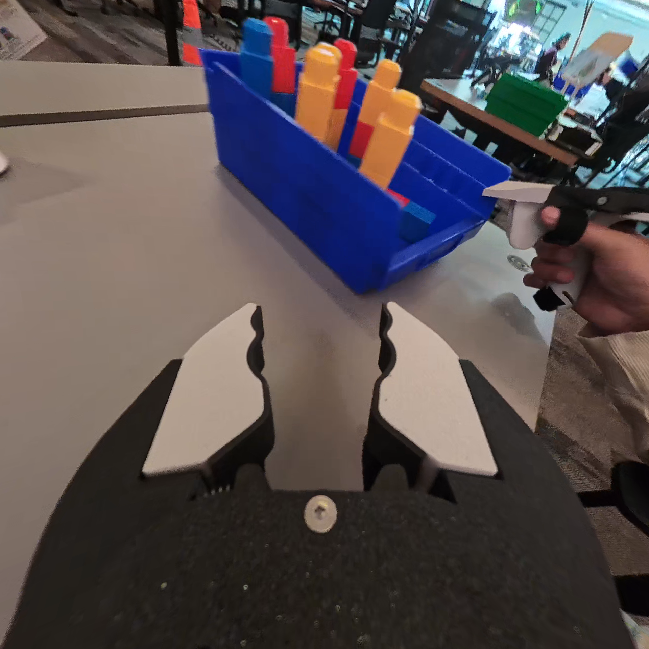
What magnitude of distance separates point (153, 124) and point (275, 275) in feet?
1.00

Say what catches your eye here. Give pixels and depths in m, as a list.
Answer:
- grey table [105,245]: 0.227 m

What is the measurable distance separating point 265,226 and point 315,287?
9.7 cm

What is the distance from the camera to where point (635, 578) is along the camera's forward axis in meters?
0.32

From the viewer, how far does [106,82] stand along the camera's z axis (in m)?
0.40

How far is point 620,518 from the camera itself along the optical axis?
1.00m

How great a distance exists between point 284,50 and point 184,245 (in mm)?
238

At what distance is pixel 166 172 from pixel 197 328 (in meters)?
0.22

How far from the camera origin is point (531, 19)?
4195 mm

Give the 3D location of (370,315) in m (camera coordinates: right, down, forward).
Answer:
(0.044, -0.009, 0.258)

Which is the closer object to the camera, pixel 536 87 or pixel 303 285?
pixel 303 285

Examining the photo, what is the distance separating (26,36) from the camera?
1395mm

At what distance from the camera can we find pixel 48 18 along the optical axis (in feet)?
7.92

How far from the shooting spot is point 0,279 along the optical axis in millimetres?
188

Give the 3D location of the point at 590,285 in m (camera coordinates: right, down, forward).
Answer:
(0.270, -0.040, 0.276)

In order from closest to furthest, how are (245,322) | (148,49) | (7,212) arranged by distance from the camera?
1. (245,322)
2. (7,212)
3. (148,49)

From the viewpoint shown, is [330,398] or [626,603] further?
[626,603]

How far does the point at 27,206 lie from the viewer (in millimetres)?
231
